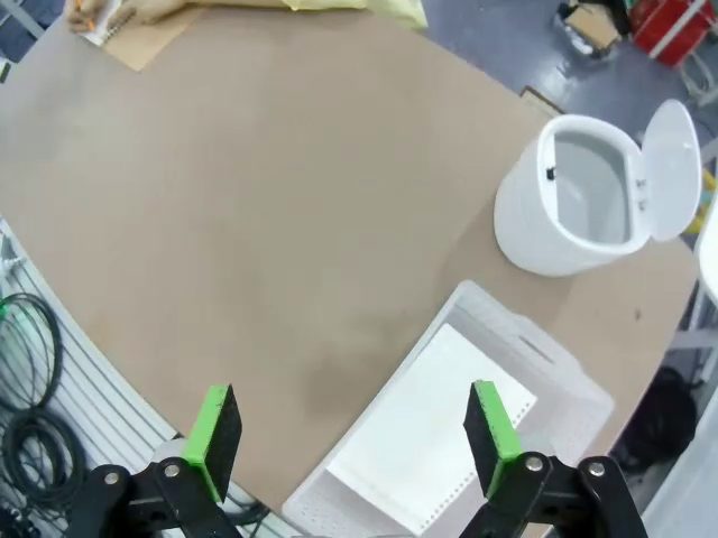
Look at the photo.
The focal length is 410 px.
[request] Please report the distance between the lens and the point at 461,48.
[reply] 151.0 centimetres.
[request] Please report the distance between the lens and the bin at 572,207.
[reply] 44.9 centimetres.
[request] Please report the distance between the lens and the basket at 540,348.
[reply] 39.4 centimetres.
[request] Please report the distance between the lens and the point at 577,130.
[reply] 33.9 centimetres.
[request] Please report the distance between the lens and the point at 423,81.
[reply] 48.4 centimetres.
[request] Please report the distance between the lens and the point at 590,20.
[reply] 136.5 centimetres.
